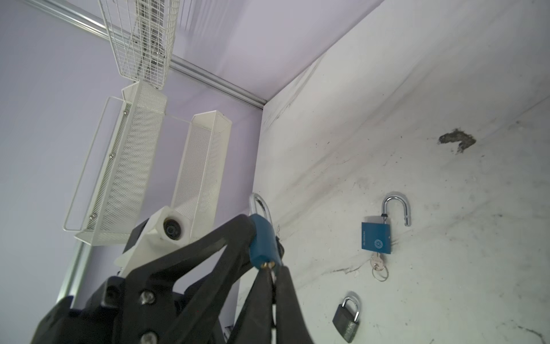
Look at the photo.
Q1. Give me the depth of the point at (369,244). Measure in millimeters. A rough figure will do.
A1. 262

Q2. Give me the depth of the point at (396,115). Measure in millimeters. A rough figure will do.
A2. 283

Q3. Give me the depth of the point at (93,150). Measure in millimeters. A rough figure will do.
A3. 478

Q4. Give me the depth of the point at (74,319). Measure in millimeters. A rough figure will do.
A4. 90

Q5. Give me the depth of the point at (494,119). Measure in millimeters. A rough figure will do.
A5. 195

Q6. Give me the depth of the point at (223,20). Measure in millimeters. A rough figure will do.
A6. 472

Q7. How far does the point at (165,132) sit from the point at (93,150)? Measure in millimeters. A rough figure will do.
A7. 168

